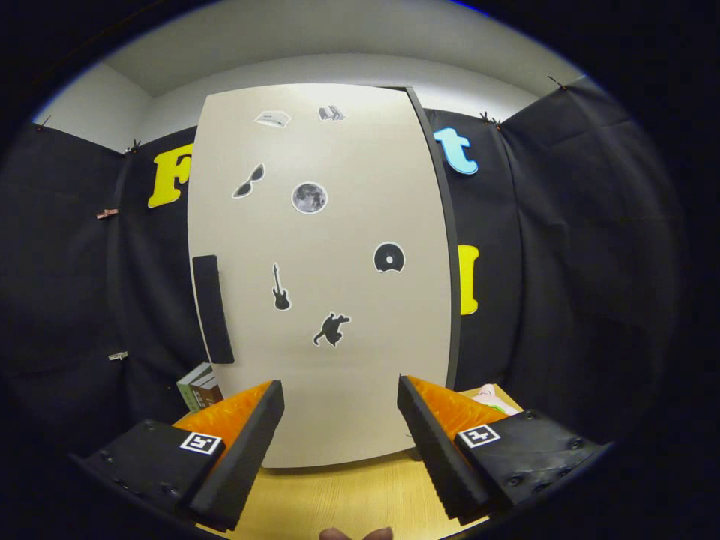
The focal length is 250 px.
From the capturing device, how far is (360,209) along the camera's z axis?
12.70 inches

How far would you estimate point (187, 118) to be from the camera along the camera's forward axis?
73.1 cm

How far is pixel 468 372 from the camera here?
3.527 feet

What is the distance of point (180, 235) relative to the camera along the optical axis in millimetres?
734

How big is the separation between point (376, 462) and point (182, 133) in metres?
1.527

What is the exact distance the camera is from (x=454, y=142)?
1028mm

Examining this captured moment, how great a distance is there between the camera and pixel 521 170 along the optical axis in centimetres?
102.6

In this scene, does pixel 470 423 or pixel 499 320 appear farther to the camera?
pixel 499 320

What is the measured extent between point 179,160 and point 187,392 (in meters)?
0.982

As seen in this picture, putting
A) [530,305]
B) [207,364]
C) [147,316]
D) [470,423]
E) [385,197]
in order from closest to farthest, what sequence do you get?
1. [470,423]
2. [385,197]
3. [207,364]
4. [147,316]
5. [530,305]

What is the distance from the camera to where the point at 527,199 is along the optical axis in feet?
3.339

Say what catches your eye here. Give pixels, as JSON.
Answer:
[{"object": "wooden table", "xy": [338, 498]}, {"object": "dark handle", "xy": [214, 308]}, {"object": "cabinet door", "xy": [320, 270]}]

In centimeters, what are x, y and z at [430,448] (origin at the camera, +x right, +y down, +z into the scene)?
(3.4, 8.8, 7.6)

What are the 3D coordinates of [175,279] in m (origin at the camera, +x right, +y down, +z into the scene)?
(-0.689, 0.033, 0.739)

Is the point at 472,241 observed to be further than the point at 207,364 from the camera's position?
Yes

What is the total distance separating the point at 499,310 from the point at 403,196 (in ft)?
3.363

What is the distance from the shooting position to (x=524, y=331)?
3.391 ft

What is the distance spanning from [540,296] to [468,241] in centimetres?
50.0
